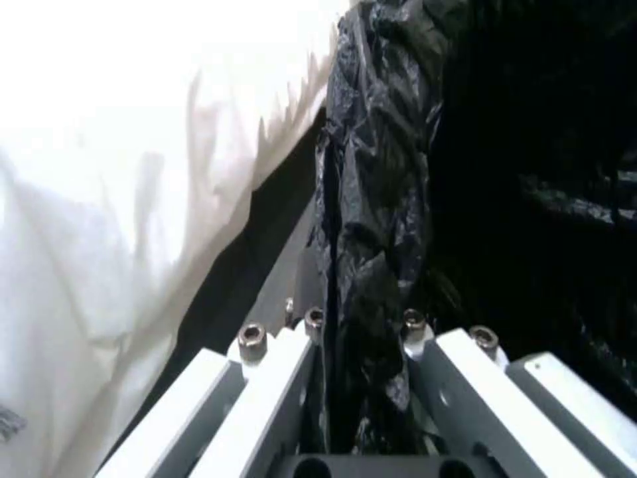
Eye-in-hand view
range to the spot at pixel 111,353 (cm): 27.2
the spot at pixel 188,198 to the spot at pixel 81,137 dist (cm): 9.8
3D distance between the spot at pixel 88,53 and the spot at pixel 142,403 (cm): 24.3
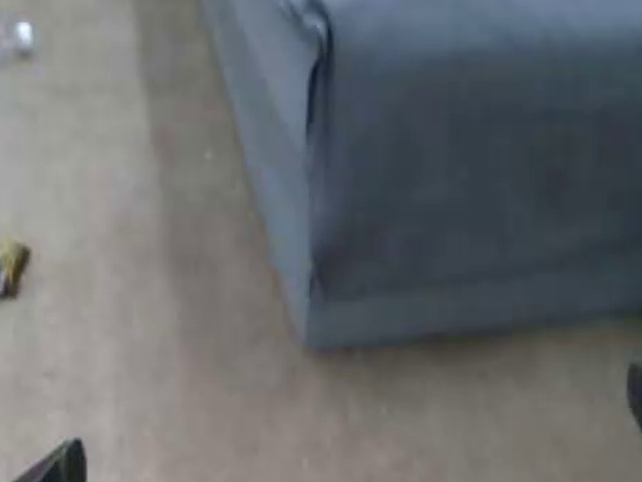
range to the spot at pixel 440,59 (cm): 57.5
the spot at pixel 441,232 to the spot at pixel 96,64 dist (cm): 70.7
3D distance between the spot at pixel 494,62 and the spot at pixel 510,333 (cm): 30.4
